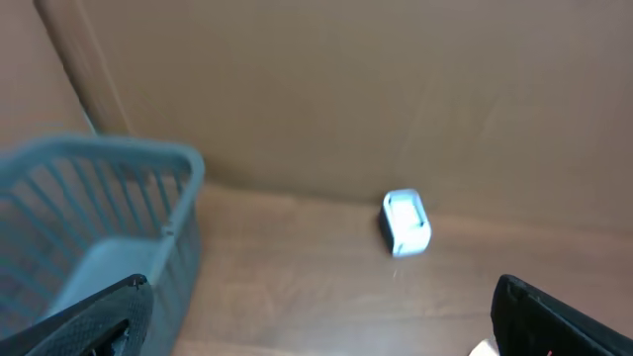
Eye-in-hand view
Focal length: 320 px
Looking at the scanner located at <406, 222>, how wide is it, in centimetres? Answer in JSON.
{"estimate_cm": 11.8}
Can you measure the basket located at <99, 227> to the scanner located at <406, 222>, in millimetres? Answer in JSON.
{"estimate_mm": 658}
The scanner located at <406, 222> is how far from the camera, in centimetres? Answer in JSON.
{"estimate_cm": 72.4}
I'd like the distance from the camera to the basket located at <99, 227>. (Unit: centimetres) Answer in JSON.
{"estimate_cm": 66.7}
